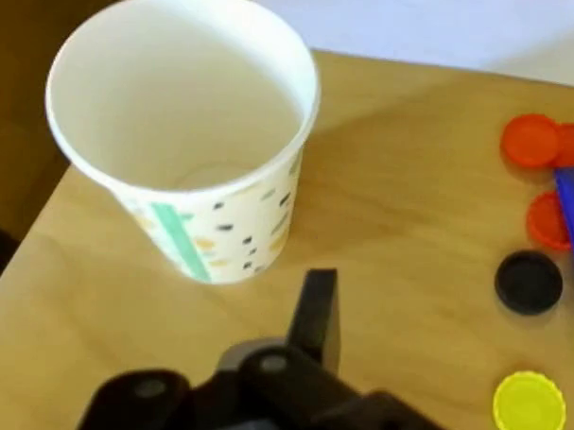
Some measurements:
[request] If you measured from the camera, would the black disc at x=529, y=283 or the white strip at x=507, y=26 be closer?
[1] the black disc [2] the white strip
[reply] [1] the black disc
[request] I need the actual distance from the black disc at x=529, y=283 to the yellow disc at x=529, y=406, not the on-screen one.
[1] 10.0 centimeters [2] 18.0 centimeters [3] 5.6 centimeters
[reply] [3] 5.6 centimeters
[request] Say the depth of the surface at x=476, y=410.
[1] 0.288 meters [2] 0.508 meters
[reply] [1] 0.288 meters
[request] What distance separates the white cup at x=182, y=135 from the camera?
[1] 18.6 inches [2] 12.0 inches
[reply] [2] 12.0 inches
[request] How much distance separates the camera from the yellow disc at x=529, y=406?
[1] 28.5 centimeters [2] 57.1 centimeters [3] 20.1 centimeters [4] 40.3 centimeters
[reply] [1] 28.5 centimeters
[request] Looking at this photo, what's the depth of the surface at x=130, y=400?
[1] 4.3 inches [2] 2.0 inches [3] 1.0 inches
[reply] [1] 4.3 inches
